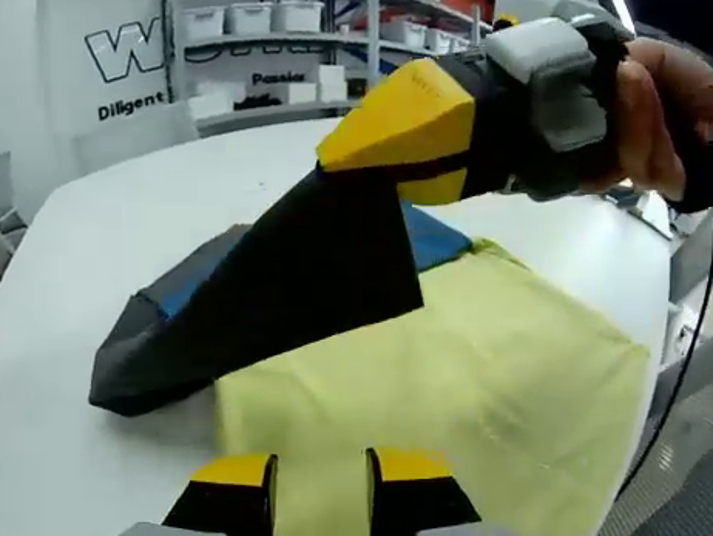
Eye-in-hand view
the point at 351,47 or the point at 173,309 farther away = point at 351,47
the point at 173,309 → the point at 130,104 length (mm) = 2567
the point at 275,379 depth (mm) = 202
the point at 361,382 compared to the point at 309,65, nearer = point at 361,382
d(the point at 309,65, the point at 275,379) (mm) = 3182
the point at 344,525 depth estimate (mm) = 127
sensor-to-point at 130,104 distance (mm) = 1826
